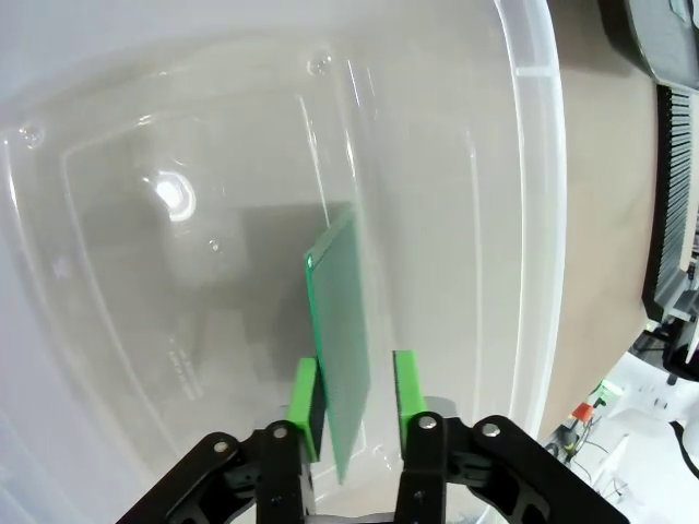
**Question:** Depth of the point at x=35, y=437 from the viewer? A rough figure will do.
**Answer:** Around 14 centimetres.

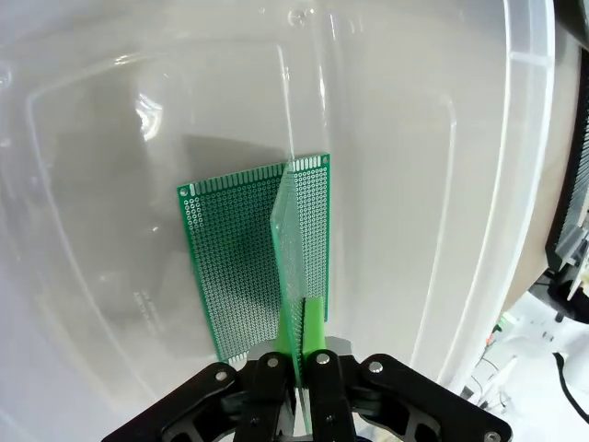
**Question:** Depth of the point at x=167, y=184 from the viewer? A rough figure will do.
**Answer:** Around 13 centimetres.

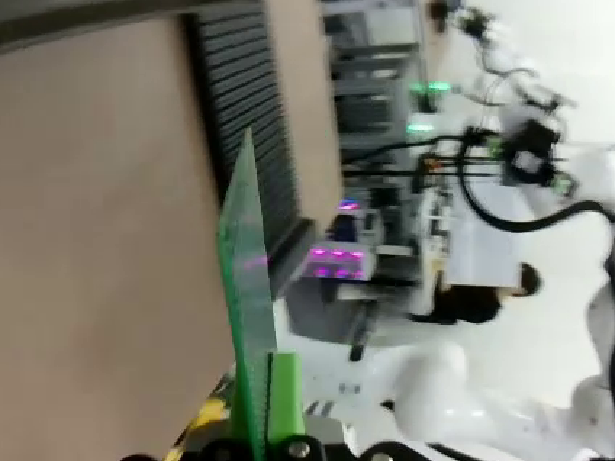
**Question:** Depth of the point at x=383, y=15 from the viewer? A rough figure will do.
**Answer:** Around 376 centimetres.

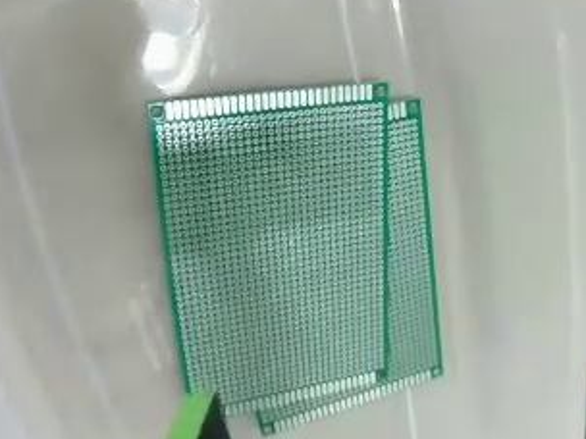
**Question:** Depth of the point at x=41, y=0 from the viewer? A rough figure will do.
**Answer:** Around 19 centimetres.

